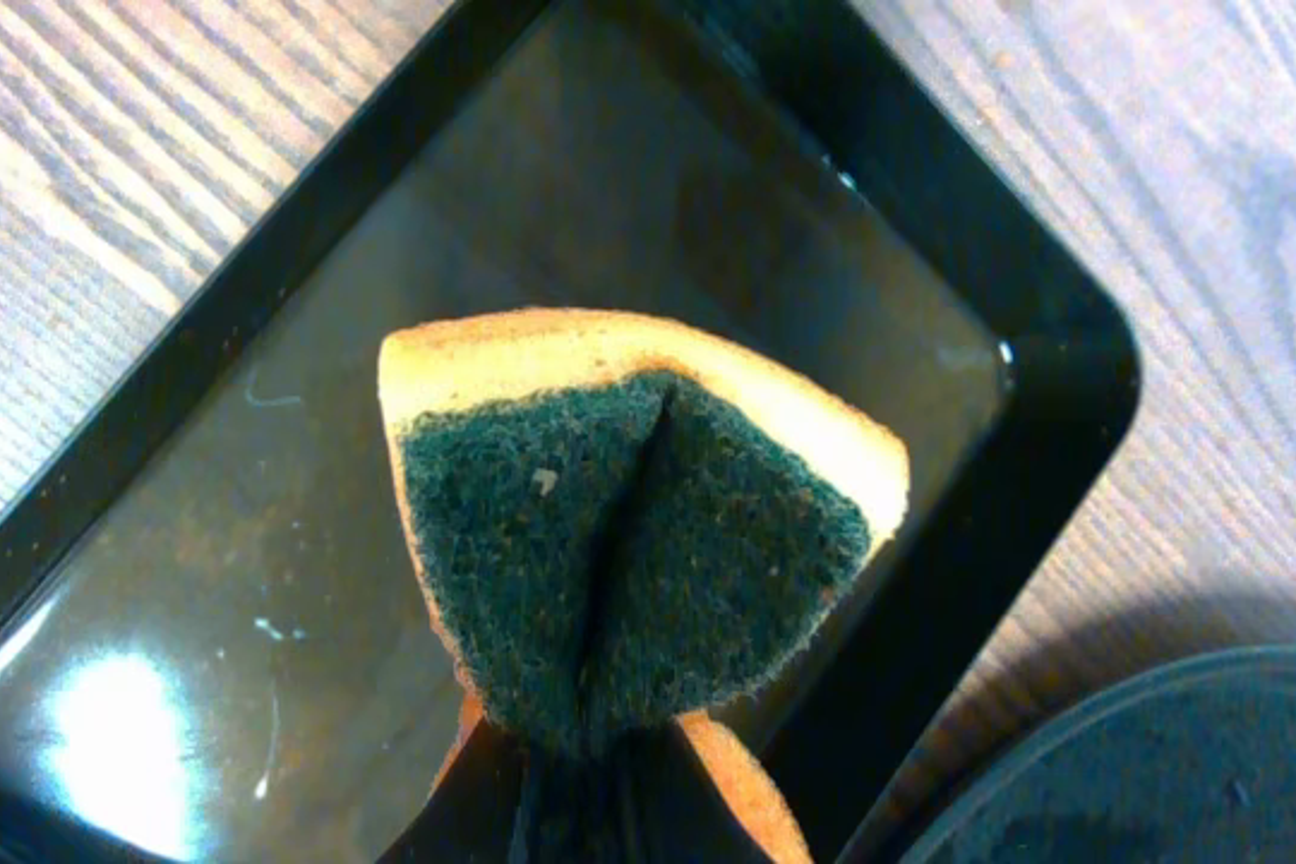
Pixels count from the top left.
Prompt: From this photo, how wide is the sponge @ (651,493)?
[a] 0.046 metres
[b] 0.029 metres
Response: [a]

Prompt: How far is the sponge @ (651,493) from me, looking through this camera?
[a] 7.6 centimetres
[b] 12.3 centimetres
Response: [a]

